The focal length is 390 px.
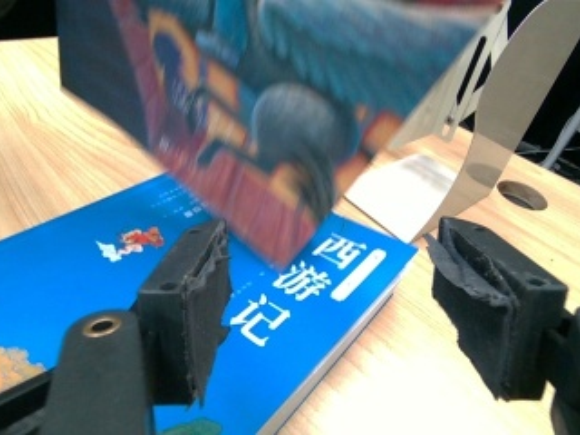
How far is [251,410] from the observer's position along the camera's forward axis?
0.153 metres

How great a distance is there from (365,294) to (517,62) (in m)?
0.168

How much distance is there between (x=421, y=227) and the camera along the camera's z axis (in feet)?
0.990

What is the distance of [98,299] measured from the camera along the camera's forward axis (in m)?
0.189

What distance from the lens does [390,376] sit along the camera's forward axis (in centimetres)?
21.5

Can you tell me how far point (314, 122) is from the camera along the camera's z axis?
0.593 feet

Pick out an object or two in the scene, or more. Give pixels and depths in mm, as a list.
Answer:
- blue book (98, 299): 189 mm
- raised book (280, 116): 187 mm

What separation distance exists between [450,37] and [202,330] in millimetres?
136

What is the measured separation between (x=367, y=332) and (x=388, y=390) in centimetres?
3.6

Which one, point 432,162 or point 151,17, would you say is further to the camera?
point 432,162

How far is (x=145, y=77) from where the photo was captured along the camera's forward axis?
21.2 cm

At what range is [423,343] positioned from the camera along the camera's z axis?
234 millimetres

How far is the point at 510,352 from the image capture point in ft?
0.230

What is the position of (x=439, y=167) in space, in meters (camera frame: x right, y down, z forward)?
(0.152, -0.051, 0.395)

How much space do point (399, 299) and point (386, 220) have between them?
79 mm

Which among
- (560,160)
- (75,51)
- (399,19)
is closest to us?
(399,19)

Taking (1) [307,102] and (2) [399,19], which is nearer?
(2) [399,19]

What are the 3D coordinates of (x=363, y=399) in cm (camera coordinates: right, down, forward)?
(3.8, 9.5, 20.3)
